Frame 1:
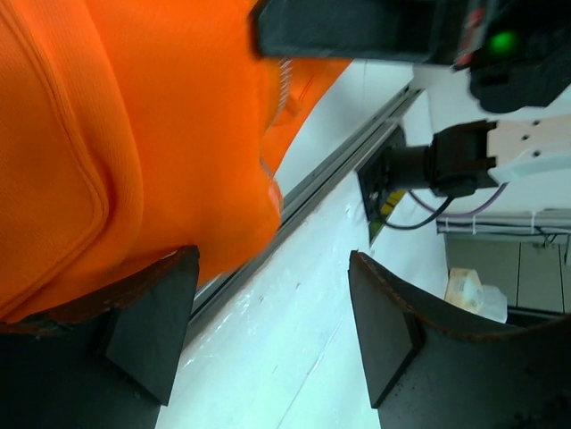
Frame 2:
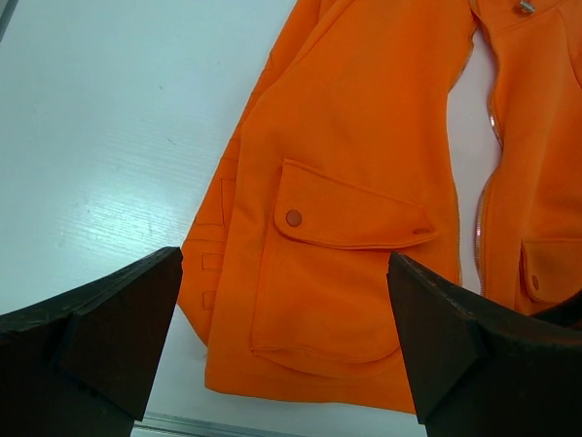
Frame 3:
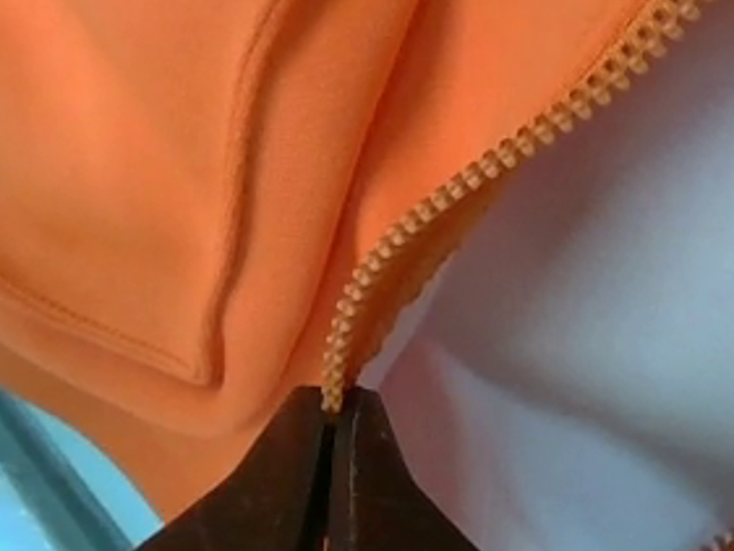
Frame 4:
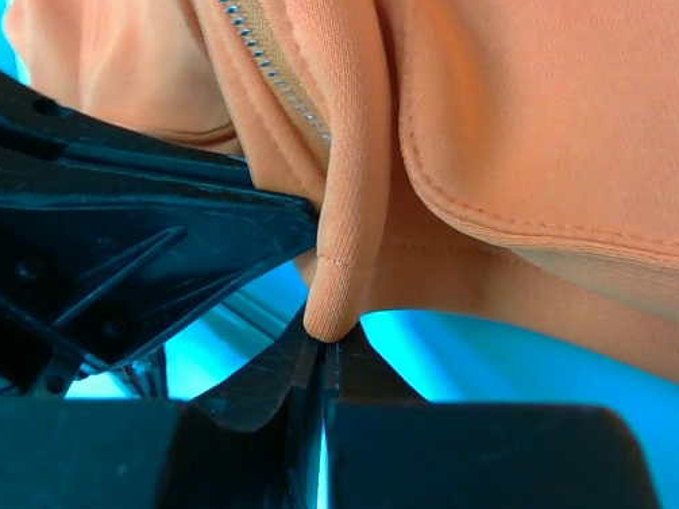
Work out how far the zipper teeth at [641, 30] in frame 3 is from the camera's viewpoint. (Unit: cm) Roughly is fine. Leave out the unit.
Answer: 12
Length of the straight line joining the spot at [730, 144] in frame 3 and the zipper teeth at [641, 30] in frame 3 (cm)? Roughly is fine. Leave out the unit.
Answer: 2
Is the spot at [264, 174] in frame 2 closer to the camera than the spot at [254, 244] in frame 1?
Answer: nope
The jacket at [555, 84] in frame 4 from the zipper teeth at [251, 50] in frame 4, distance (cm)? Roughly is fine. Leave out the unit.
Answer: 6
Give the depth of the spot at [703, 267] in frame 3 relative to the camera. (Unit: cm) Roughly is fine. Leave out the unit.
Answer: 13
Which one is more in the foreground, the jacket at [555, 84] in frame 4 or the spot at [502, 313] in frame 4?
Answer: jacket at [555, 84] in frame 4
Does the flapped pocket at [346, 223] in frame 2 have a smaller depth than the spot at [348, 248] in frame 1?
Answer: yep
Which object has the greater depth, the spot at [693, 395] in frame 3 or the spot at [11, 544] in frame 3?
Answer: spot at [11, 544] in frame 3
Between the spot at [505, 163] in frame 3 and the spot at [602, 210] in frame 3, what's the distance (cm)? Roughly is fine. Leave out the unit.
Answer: 2
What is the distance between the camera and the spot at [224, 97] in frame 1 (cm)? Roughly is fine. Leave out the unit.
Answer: 12
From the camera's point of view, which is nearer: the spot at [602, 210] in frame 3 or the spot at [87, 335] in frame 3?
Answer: spot at [602, 210] in frame 3
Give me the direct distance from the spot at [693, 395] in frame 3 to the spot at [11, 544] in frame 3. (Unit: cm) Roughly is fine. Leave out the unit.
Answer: 25
